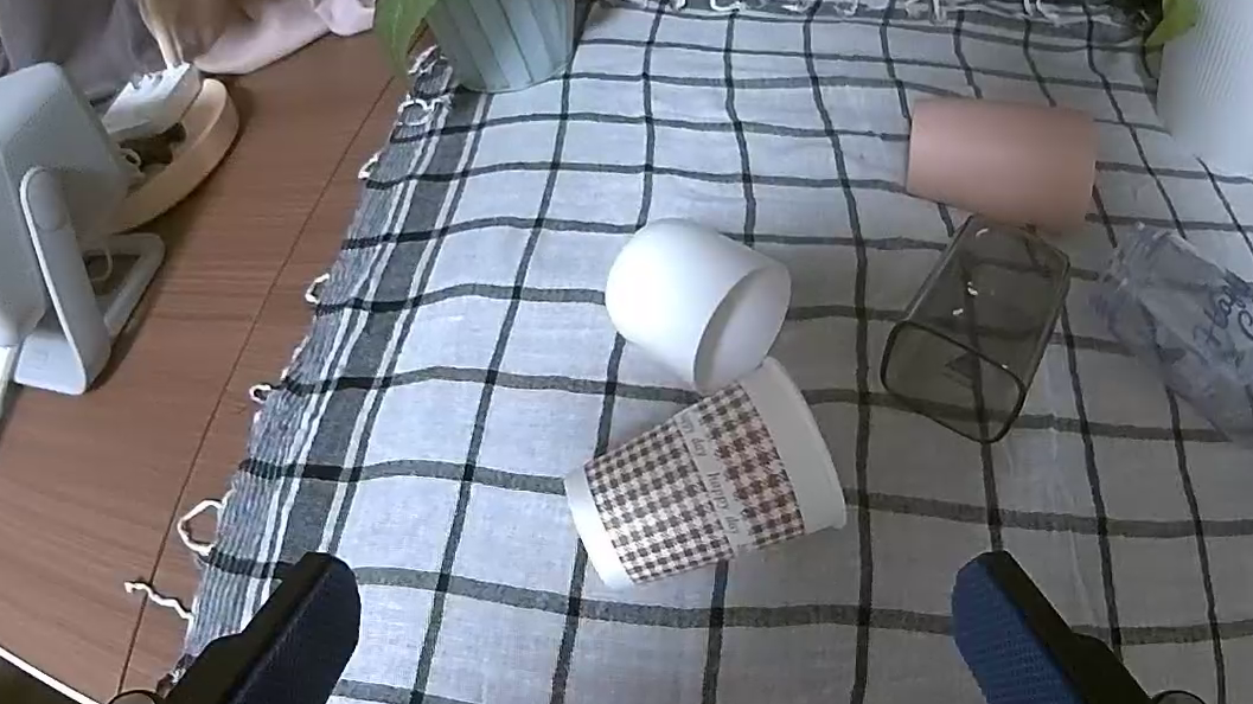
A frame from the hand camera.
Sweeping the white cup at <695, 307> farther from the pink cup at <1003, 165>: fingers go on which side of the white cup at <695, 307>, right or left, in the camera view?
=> right
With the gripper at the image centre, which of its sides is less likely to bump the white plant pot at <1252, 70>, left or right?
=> left
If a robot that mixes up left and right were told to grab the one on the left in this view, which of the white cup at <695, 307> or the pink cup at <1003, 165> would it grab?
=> the pink cup
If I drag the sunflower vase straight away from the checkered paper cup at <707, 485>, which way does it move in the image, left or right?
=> left
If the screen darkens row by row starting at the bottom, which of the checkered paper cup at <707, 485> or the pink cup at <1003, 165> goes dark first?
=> the checkered paper cup
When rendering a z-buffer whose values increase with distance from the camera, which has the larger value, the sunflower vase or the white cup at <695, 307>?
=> the sunflower vase
